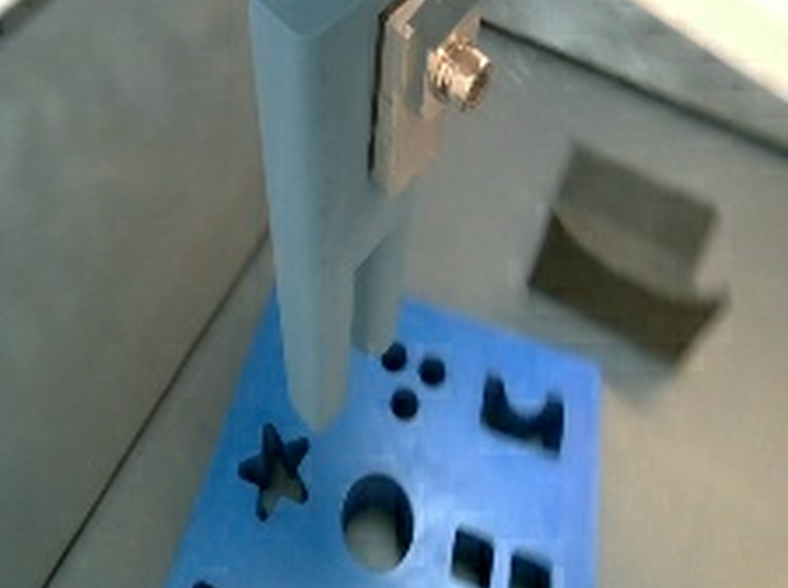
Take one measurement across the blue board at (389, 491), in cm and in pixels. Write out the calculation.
Actual span ≈ 23.7 cm
Edge pixels: (204, 491), (597, 491)
Span in pixels = 597 - 204 = 393 px
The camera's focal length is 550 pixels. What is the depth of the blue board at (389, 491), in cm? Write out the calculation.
Distance from the camera = focal length × actual span / span in pixels = 550 × 23.7 / 393 = 33.2 cm
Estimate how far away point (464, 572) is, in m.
0.334
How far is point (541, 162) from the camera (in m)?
0.516
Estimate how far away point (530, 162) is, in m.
0.517
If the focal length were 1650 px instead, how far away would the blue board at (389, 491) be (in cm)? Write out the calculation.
Distance from the camera = focal length × actual span / span in pixels = 1650 × 23.7 / 393 = 99.5 cm
